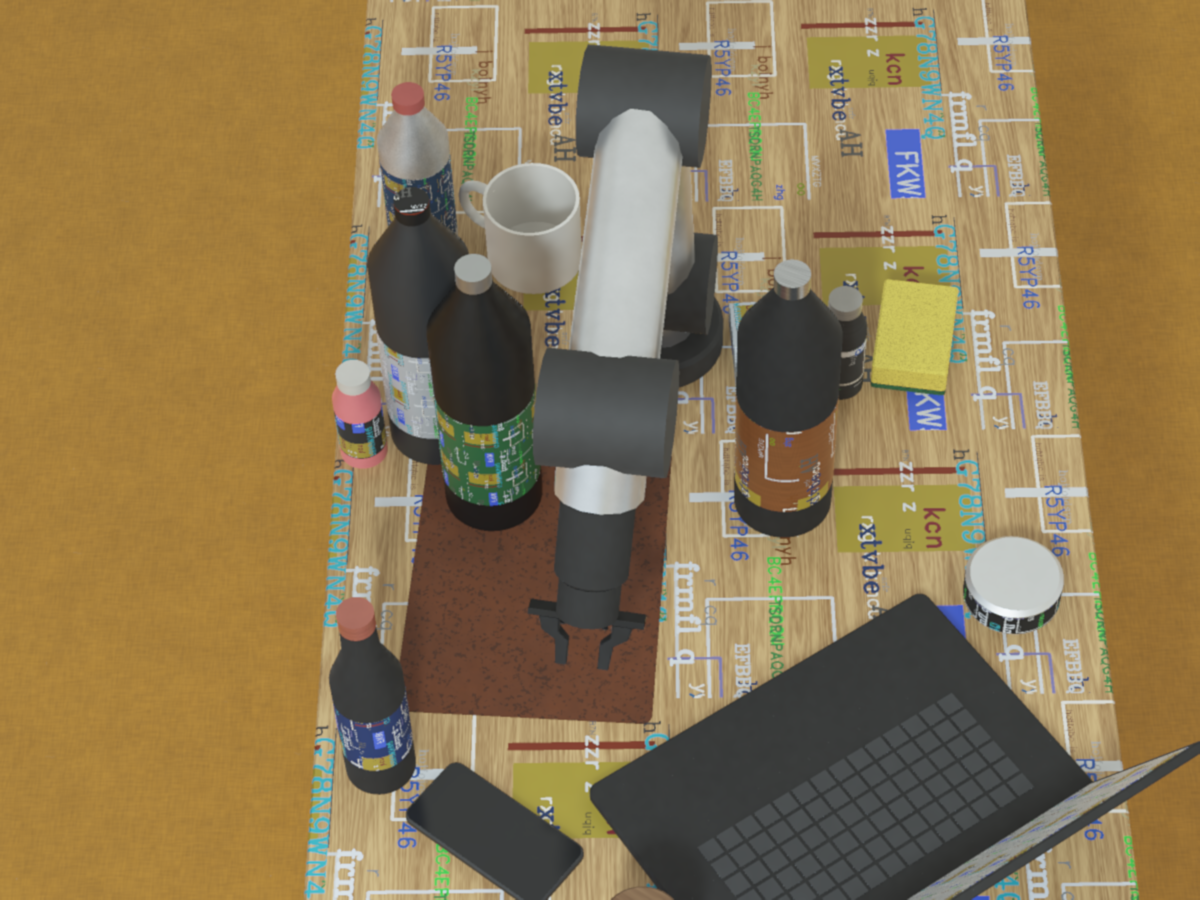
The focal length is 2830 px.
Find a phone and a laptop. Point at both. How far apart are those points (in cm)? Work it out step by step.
Phone: pixel (494, 834), depth ≈ 234.2 cm
Laptop: pixel (862, 778), depth ≈ 236.0 cm
Difference across the image ≈ 30.9 cm
Depth difference = 236.0 − 234.2 = 1.8 cm
Straight-line distance = √(difference across the image² + depth difference²) = √(30.9² + 1.8²) = 31.0 cm
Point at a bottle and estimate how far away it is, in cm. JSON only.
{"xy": [404, 314], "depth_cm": 241.1}
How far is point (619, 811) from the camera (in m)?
2.347
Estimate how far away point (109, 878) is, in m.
3.089
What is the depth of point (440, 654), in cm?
245.7
